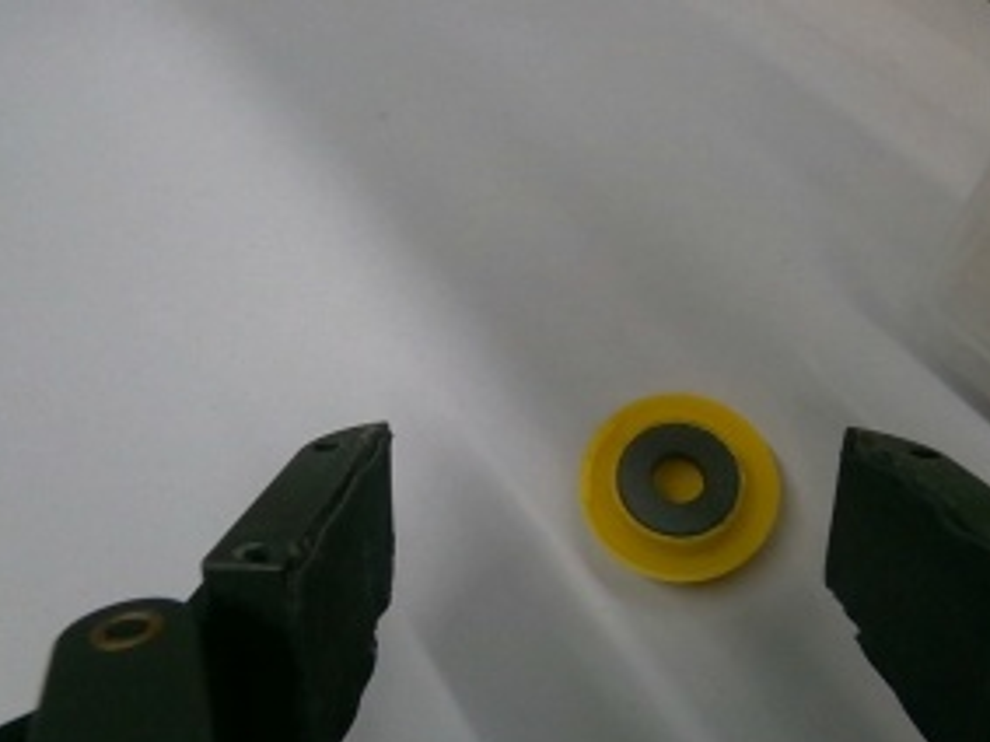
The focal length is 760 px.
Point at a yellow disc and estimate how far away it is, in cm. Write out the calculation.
Location: (701, 558)
Edge pixels: (582, 490), (778, 490)
Size in the image = 778 − 582 = 196 px
Actual size ≈ 2.9 cm
Depth = focal length × actual size / size in the image = 760 × 2.9 / 196 = 11.2 cm
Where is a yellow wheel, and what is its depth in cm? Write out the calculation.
Location: (680, 481)
Edge pixels: (582, 490), (778, 490)
Size in the image = 778 − 582 = 196 px
Actual size ≈ 2.9 cm
Depth = focal length × actual size / size in the image = 760 × 2.9 / 196 = 11.2 cm
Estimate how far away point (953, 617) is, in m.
0.070
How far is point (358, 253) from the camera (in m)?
0.144
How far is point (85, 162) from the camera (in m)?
0.161
